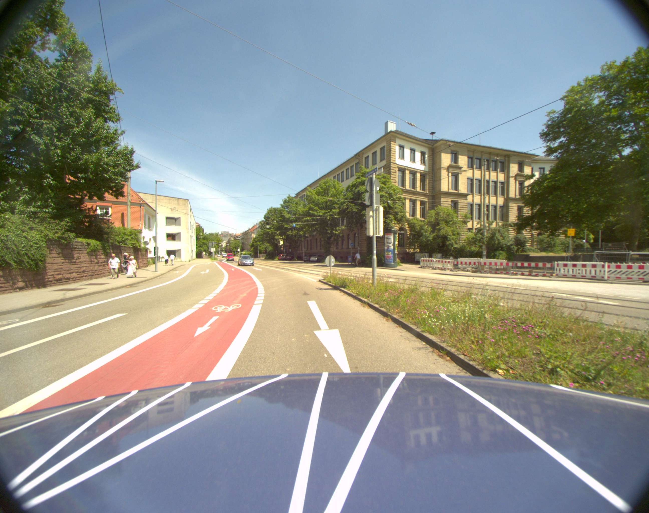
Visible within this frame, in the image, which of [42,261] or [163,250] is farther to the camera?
[163,250]

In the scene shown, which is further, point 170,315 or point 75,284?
point 75,284

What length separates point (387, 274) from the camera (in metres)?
18.3

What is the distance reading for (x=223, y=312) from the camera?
269 inches

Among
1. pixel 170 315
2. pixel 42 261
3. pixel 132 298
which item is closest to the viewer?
pixel 170 315

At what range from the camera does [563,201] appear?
23422 mm

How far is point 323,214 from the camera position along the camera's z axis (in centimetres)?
3625

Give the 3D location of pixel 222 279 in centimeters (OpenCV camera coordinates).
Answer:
(-747, 145, 1645)

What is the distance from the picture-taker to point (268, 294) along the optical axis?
977 cm

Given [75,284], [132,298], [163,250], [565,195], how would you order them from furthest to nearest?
[163,250], [565,195], [75,284], [132,298]

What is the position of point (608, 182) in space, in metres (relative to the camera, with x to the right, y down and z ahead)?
(27.65, -7.48, 22.28)

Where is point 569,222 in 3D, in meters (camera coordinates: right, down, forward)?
(25.43, -3.78, 23.79)

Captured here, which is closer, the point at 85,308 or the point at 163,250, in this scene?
the point at 85,308

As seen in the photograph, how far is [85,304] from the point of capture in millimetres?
8769

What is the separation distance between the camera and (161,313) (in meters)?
7.00

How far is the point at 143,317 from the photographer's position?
652 cm

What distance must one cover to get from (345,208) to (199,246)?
2700 inches

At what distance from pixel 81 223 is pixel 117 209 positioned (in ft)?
38.6

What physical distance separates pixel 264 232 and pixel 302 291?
191 ft

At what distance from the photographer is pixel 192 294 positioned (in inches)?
402

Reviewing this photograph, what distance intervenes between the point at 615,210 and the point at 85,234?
49373mm

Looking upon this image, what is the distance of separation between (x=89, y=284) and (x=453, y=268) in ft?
88.9

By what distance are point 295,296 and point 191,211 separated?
197 ft
